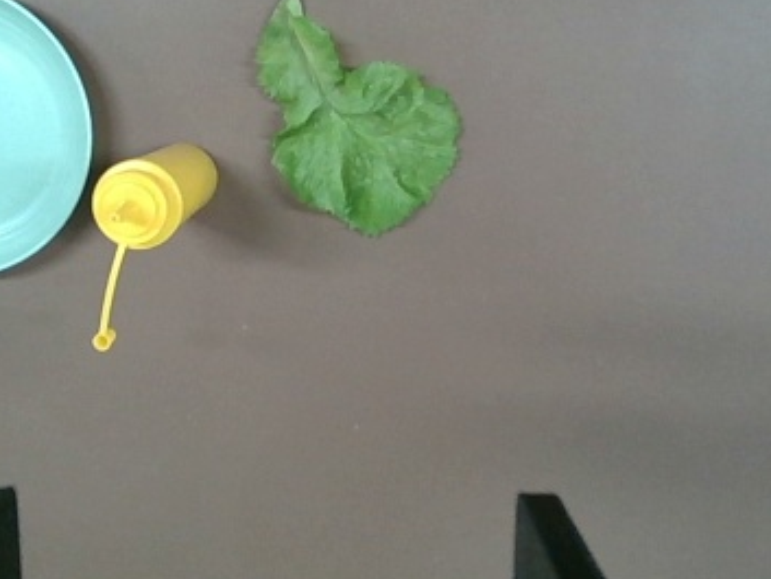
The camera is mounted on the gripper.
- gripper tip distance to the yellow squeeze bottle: 0.288 m.
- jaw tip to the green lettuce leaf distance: 0.414 m.
